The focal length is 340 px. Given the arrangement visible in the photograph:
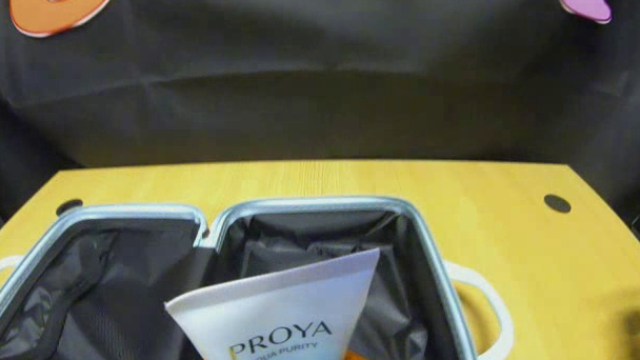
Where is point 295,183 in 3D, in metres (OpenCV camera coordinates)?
(-0.039, 0.006, 0.522)

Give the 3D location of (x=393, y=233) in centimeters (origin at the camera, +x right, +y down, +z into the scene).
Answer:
(8.5, 6.8, 37.2)

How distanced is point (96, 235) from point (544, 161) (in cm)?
78.9

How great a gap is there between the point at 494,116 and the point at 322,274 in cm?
56.1

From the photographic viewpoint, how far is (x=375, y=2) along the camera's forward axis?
42.5cm

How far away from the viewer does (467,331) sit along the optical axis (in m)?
0.214

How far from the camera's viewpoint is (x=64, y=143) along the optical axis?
0.516m

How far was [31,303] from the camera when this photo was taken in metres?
0.228

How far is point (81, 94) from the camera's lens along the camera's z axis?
46.6 cm

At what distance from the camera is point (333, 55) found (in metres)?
0.468

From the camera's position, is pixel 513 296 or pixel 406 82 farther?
pixel 406 82

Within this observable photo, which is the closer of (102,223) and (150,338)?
(150,338)

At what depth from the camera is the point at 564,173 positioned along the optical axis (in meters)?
0.555

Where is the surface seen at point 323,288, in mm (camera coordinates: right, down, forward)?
(1, 33, 85)

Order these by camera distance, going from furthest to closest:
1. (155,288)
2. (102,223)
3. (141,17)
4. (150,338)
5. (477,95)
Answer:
(477,95) > (141,17) > (102,223) > (155,288) > (150,338)

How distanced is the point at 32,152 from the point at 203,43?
1.548 ft

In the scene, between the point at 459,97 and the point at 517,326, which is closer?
the point at 517,326

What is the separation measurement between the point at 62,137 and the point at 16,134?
144 mm

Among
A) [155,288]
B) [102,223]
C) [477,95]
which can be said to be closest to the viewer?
[155,288]

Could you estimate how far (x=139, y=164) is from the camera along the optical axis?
1.834ft

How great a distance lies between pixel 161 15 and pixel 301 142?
1.096 ft

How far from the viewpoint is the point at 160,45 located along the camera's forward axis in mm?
443

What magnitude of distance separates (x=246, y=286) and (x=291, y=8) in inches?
18.53
